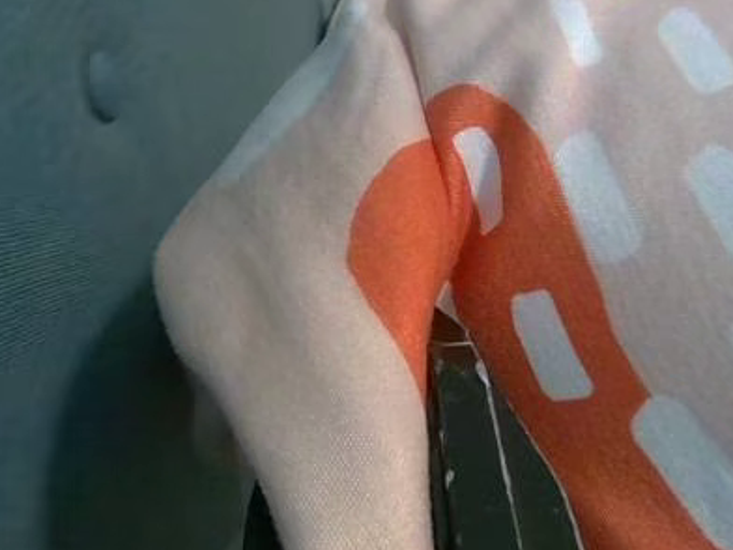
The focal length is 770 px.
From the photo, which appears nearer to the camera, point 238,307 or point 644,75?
point 238,307

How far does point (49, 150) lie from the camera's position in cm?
20.6

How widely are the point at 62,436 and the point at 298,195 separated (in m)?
0.15

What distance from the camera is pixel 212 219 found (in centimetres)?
9.9

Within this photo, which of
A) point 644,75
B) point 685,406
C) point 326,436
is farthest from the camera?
point 644,75

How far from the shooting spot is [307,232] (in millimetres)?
92

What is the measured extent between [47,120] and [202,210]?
12.9cm

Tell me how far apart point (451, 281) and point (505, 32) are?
0.04m

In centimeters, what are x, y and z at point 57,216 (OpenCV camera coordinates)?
(-8.7, -1.7, 21.0)

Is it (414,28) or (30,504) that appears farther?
(30,504)

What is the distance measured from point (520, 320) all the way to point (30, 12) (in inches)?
6.52

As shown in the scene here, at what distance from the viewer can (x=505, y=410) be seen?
8.1cm

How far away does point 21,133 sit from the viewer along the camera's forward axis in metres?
0.19

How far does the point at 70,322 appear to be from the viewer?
0.22 meters

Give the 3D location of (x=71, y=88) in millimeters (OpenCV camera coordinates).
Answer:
(-88, -56, 222)

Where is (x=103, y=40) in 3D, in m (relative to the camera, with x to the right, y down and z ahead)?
(-0.086, -0.077, 0.243)

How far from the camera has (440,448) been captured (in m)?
0.08

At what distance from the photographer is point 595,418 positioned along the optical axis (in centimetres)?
9.6

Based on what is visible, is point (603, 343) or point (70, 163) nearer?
point (603, 343)

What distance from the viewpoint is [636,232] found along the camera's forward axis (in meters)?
0.10

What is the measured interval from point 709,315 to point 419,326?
0.04 m

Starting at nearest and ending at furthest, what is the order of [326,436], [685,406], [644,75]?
[326,436]
[685,406]
[644,75]
